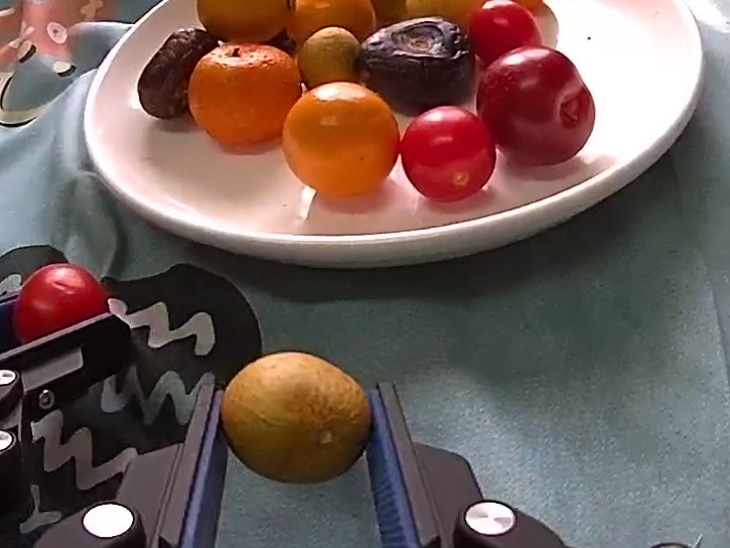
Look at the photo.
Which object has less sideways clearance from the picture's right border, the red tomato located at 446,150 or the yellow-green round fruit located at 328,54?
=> The red tomato.
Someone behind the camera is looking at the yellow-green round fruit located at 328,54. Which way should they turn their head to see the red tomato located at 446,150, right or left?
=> Right.
